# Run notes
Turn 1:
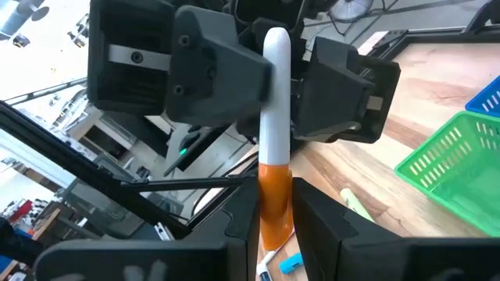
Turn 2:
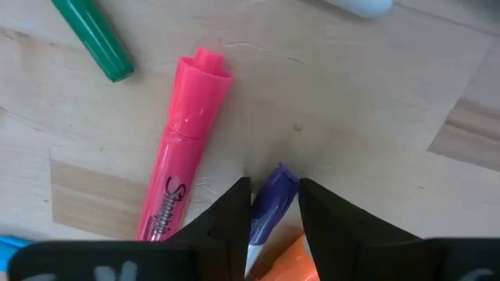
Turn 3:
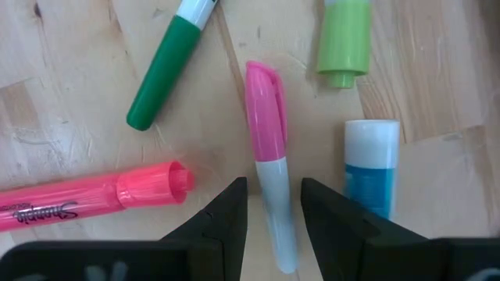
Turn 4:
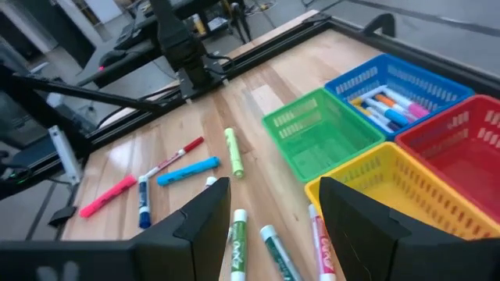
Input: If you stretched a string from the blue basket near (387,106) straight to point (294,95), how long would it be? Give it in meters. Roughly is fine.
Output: 0.18 metres.
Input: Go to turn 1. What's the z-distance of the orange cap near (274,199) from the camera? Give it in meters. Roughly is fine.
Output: 0.10 metres.
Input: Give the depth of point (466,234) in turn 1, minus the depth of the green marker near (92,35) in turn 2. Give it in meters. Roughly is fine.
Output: 0.19 metres.
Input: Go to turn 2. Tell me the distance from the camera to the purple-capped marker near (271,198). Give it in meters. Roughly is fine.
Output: 0.10 metres.
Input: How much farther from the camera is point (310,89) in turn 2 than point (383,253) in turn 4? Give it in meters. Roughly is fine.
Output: 0.03 metres.
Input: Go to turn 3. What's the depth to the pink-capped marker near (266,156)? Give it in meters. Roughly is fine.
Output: 0.09 metres.
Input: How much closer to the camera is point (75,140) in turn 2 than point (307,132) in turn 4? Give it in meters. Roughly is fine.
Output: 0.32 metres.
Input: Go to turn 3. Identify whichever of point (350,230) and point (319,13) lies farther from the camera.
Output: Point (319,13).
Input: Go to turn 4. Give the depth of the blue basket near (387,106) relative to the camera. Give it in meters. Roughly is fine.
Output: 0.38 metres.
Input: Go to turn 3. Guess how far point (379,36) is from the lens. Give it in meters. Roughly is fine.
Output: 0.09 metres.
